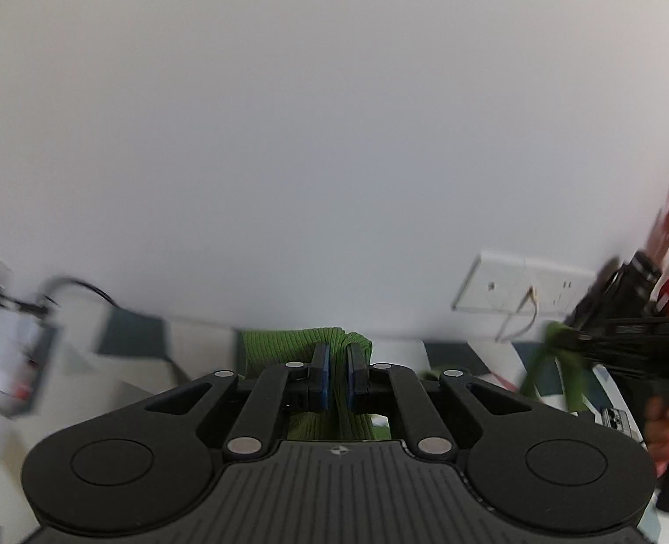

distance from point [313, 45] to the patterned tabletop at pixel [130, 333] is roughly 0.386 m
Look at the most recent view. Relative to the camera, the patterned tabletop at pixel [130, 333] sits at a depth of 0.350 m.
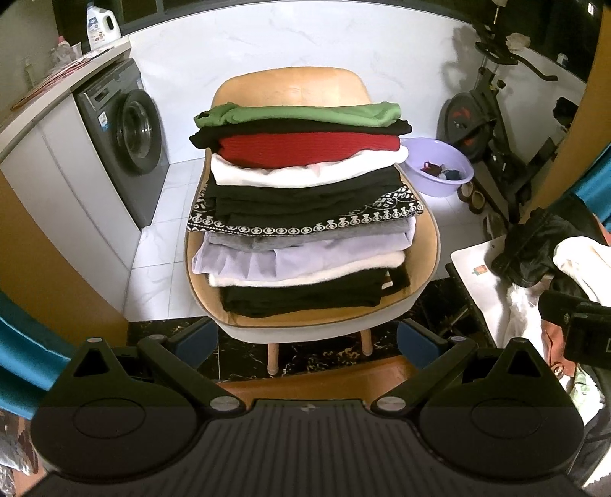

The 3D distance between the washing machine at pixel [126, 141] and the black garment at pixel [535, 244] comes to 1.566 m.
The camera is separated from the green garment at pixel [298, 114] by 0.444 m.
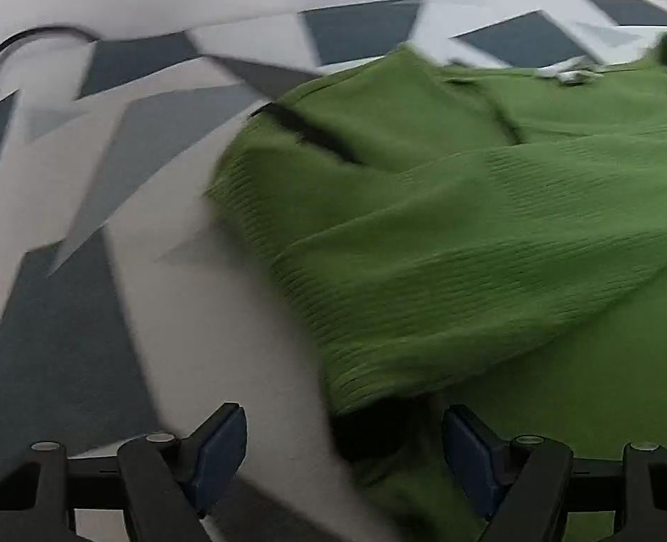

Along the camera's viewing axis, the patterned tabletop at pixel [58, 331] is 0.217 m out.
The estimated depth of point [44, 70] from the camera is 0.383 m.
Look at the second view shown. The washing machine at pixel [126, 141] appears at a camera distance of 1.070 m.
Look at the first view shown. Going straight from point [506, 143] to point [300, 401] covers 0.338 m.
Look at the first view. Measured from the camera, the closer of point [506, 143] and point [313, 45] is point [313, 45].
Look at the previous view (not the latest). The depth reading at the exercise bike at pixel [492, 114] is 1.170 m.
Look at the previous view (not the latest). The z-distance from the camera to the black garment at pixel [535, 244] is 0.479 m.
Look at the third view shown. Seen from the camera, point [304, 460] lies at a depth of 0.164 m.
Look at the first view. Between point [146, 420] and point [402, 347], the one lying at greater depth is point [402, 347].
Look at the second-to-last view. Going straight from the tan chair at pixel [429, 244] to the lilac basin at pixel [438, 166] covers 1.270 m.
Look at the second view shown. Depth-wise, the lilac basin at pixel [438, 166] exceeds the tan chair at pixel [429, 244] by 1.014 m.
